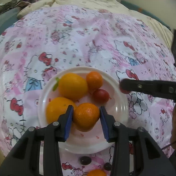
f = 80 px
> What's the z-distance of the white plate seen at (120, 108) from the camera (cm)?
18
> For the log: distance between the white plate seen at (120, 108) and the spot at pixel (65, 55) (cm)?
20
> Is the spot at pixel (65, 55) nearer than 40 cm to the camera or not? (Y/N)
Y
